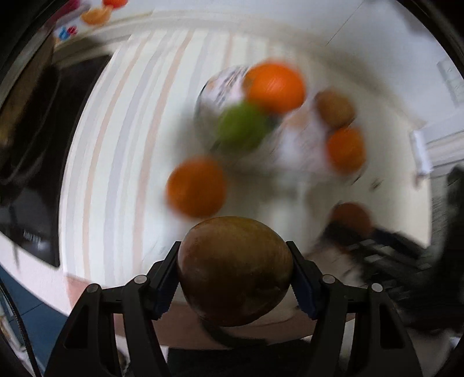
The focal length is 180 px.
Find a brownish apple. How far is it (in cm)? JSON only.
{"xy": [235, 266], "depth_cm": 7.8}
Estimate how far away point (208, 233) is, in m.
0.090
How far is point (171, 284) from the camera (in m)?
0.085
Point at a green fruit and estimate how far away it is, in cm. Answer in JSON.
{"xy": [242, 127], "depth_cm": 16.8}
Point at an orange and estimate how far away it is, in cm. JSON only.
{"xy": [195, 186], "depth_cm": 16.2}
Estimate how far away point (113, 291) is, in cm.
6.5
